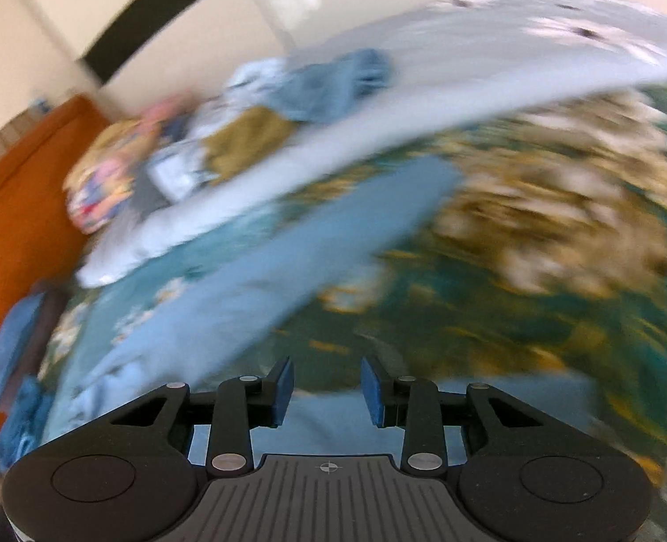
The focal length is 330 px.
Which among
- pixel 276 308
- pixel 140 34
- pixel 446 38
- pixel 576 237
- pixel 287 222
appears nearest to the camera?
pixel 576 237

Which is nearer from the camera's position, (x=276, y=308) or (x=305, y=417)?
(x=305, y=417)

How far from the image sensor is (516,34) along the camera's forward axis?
15.24 inches

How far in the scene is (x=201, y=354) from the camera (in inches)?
13.63

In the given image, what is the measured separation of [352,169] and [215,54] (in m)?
1.509

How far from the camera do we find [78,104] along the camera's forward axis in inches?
46.28

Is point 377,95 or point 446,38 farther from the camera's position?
point 446,38

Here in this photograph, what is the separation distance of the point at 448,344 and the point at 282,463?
0.616ft

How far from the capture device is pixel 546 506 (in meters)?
0.036

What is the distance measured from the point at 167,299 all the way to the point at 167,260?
0.379ft

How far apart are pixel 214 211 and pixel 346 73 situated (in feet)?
0.976

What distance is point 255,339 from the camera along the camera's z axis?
1.043ft

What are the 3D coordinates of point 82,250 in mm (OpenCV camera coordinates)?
(-1034, -99, 1085)

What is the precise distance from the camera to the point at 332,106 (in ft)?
1.402

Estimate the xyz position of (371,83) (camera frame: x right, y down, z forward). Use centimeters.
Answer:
(5.6, -27.3, 42.7)

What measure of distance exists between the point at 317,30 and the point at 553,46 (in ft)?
4.412

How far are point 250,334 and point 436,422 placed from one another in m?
0.281

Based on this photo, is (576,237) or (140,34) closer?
(576,237)

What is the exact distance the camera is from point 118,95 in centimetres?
147.5

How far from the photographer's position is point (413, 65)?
45.5 centimetres

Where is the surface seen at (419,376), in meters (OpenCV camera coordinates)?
(0.059, 0.072, 0.214)

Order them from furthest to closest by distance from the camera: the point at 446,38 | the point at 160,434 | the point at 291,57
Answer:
the point at 291,57, the point at 446,38, the point at 160,434

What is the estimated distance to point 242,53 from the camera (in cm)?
137.6
